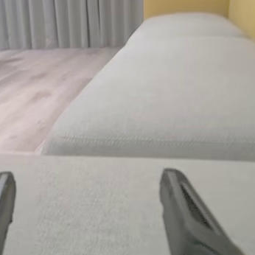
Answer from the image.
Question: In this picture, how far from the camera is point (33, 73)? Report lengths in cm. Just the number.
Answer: 267.5

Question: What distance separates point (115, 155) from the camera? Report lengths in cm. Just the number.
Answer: 62.4

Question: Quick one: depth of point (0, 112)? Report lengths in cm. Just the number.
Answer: 183.7

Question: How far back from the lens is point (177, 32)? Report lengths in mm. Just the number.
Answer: 1765

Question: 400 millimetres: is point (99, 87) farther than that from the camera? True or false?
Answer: True

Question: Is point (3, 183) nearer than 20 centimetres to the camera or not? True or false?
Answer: True

